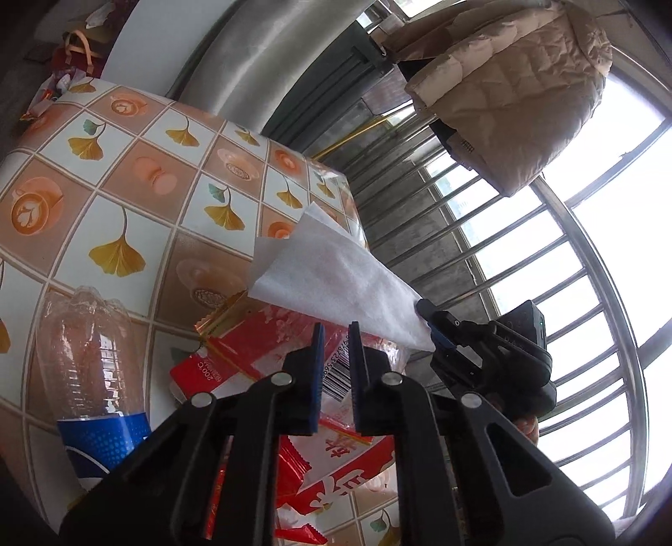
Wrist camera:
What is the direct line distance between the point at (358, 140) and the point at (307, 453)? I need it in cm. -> roughly 165.2 centimeters
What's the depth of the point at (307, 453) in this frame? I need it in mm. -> roughly 156 millimeters
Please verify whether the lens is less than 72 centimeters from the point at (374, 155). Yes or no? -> no
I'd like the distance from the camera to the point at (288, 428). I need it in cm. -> roughly 6.4 centimeters
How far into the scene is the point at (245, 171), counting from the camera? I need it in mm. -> roughly 334 millimeters
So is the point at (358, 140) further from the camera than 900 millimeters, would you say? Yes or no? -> yes
